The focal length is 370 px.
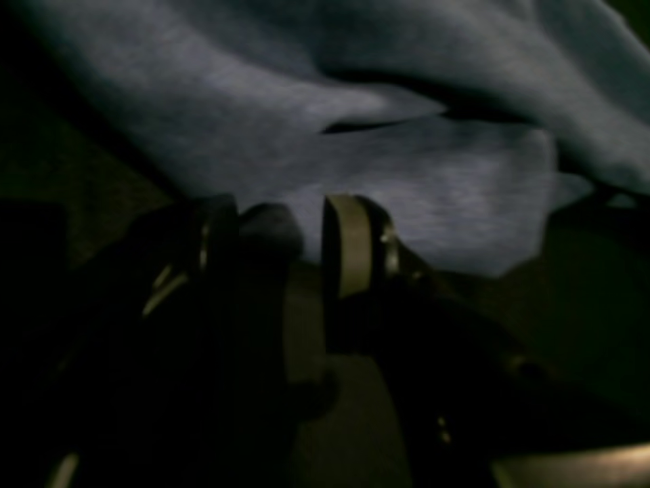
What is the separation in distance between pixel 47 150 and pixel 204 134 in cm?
4.7

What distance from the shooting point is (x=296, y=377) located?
0.414ft

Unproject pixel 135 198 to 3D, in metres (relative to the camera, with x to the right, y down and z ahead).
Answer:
(-0.061, -0.014, 0.112)

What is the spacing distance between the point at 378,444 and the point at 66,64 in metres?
0.165

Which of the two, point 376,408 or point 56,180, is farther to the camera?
point 376,408

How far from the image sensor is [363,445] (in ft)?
0.437

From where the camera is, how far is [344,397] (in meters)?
0.134

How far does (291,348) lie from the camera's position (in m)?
0.128

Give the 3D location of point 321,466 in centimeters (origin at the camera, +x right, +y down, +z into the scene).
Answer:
(-0.2, 7.5, 12.3)

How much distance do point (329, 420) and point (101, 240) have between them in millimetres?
96

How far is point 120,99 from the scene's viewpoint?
109mm

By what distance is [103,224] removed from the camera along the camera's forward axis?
4.18 inches

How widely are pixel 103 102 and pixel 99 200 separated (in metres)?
0.031

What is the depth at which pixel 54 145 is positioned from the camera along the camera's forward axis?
10.3 centimetres

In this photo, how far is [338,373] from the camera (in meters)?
0.135

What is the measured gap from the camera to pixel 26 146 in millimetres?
99

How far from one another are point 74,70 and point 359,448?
157mm

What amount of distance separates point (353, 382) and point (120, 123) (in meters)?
0.120

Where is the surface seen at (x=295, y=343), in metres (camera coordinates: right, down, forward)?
(-0.011, 0.035, 0.129)
